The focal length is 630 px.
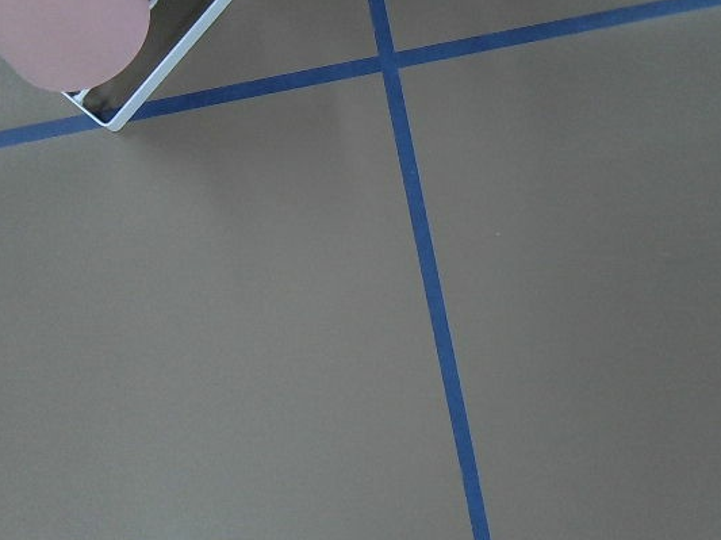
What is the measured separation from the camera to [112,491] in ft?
1.247

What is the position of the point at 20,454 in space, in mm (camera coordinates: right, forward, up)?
(-205, 380, -111)

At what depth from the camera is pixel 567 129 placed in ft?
1.248

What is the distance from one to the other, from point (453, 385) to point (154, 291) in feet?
0.621

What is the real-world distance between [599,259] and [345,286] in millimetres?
155

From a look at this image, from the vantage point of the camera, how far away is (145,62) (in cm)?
37.8

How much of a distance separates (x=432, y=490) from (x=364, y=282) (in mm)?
132

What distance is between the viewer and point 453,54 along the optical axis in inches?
14.99

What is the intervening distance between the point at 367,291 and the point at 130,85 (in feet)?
0.615

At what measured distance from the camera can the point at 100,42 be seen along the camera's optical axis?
29.6 cm

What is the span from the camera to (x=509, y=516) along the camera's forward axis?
14.93 inches

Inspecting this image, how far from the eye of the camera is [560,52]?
0.380 meters

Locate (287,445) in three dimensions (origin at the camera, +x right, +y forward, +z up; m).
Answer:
(-0.044, 0.380, -0.106)

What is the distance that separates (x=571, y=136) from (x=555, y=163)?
1.9 cm

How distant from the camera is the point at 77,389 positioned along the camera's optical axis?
381 mm

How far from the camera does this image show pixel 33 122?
382 millimetres

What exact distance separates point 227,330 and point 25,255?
13.1 cm

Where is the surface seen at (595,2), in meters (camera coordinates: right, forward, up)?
(0.142, 0.380, 0.162)
